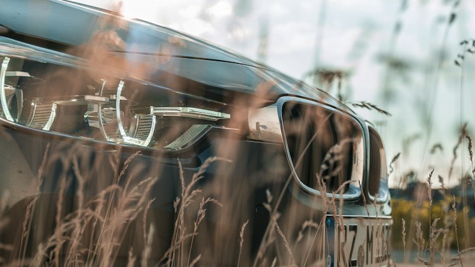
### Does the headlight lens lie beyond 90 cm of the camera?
yes

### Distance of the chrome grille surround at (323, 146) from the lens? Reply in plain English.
Estimated at 176 cm.

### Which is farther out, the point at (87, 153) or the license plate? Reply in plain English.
The license plate is further away.

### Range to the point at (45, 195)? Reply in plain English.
Roughly 129 cm.

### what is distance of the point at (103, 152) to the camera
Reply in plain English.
134 cm.

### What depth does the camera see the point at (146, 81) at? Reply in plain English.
Maybe 144 cm.

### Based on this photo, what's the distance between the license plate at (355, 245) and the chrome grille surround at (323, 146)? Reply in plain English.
I'd say 22 cm.

